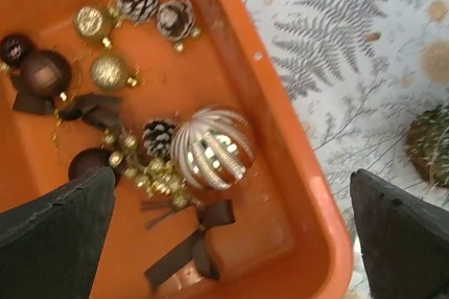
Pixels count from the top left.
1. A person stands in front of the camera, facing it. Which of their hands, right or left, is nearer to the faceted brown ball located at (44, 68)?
Right.
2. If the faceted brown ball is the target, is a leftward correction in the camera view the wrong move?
No.
